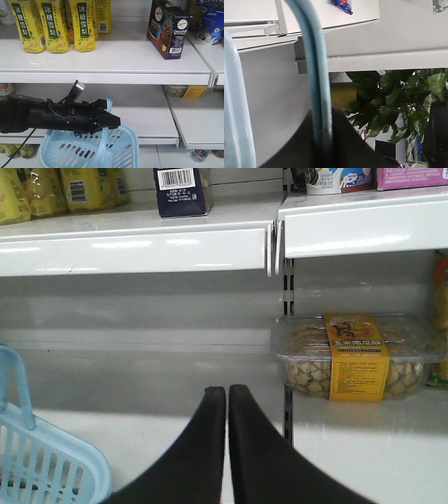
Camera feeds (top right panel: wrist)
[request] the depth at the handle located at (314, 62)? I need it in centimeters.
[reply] 8.4
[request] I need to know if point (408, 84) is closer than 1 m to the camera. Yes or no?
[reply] No
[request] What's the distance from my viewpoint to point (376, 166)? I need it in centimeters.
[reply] 7.2
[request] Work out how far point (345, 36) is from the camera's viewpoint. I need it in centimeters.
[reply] 138.6
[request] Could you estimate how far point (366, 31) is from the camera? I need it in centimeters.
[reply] 132.9
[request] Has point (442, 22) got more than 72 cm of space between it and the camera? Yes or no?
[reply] Yes
